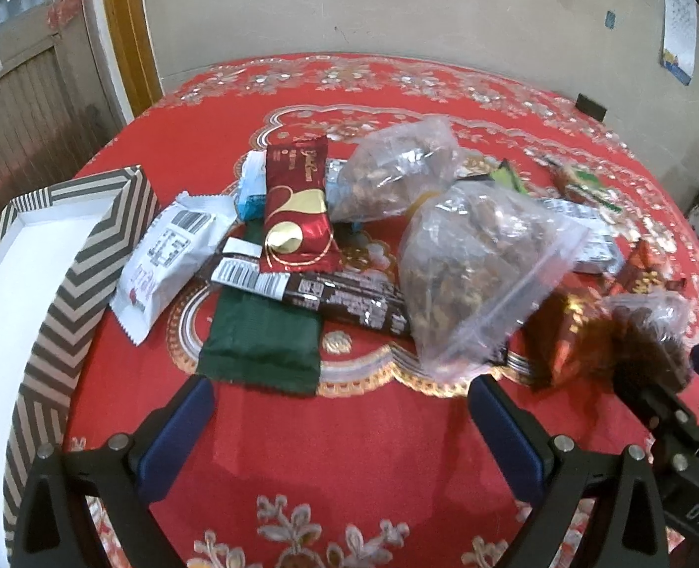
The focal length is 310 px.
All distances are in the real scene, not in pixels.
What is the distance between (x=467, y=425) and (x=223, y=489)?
0.10 metres

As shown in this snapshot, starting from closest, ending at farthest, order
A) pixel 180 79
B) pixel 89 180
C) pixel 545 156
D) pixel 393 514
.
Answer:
pixel 393 514
pixel 89 180
pixel 545 156
pixel 180 79

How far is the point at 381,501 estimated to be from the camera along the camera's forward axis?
92 mm

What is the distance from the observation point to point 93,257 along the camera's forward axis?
11.7 centimetres

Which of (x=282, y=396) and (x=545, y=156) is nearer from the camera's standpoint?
(x=282, y=396)

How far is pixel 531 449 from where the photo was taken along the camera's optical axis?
0.207 feet

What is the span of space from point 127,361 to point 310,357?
9.4 centimetres

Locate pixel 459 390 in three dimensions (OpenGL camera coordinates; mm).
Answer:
(47, -45, -118)

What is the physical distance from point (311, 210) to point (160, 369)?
0.332 feet

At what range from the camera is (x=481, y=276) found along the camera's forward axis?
0.11 m

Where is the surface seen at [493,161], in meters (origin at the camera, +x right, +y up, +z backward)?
(0.126, 0.107, -0.230)

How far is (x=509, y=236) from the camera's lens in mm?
106

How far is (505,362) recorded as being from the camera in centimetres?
12.6

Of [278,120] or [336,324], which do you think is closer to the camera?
[336,324]

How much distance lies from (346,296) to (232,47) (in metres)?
0.64

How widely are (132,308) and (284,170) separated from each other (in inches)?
4.09

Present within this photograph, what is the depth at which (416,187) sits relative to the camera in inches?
4.96

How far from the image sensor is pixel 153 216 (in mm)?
169

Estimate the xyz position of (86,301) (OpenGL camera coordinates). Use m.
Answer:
(-0.134, -0.008, -0.112)

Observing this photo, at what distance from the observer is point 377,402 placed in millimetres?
115

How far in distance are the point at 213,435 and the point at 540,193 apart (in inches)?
10.72

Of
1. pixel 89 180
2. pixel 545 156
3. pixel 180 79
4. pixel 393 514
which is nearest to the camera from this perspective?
pixel 393 514

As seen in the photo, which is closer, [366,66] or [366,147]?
[366,147]
